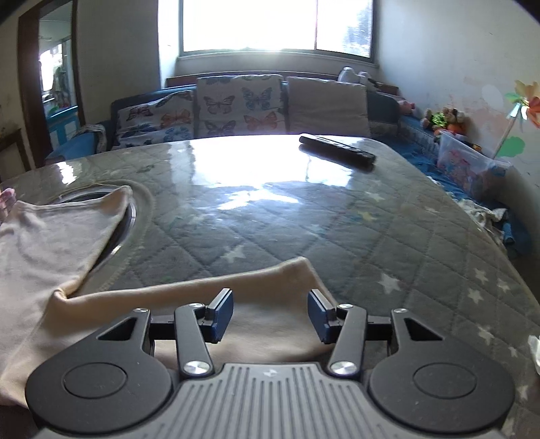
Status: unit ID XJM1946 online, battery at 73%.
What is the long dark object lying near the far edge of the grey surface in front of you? It is a black remote control.
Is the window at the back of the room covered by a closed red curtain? No, the window is uncovered.
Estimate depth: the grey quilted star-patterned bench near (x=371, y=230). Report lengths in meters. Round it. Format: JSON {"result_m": 0.26}
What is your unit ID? My unit ID is XJM1946.
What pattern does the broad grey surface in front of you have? It has a scattered pattern of small, light star shapes.
